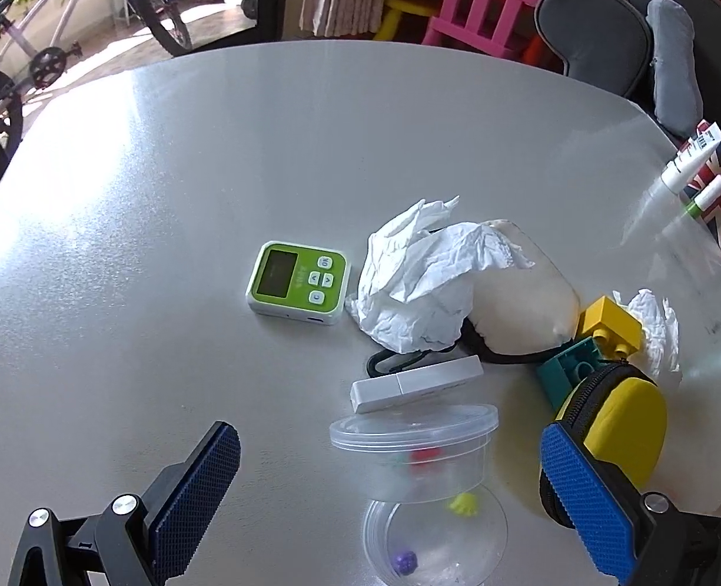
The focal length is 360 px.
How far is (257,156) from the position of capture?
22.4cm

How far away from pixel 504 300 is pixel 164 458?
178 mm

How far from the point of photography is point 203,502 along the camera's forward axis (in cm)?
7.8

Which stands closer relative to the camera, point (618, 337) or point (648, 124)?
point (618, 337)

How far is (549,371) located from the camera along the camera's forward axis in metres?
0.154

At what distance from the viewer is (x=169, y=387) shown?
147 mm

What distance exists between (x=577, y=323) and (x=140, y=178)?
28.7 centimetres

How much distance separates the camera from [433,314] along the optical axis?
0.145 meters

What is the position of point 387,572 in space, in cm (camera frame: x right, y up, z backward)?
(0.9, -11.5, -11.7)

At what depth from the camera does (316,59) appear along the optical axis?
306 mm

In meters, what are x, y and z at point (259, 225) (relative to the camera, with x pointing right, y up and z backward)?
(-0.057, 0.038, -0.196)

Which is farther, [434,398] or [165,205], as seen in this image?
[165,205]

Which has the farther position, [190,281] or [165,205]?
[165,205]

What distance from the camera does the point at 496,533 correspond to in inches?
5.04

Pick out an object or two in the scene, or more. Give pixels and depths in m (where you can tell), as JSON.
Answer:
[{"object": "green timer", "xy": [299, 287], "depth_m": 0.170}, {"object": "clear lid", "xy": [434, 540]}, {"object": "clear plastic tub", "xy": [417, 452]}, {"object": "smaller tissue", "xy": [658, 334], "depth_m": 0.152}, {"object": "larger tissue", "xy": [417, 275], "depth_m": 0.132}, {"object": "yellow brick", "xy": [614, 325], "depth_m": 0.153}]

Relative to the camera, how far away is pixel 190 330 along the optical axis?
16.1cm

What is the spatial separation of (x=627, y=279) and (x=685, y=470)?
5.78 inches

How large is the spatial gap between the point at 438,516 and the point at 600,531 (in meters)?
0.088
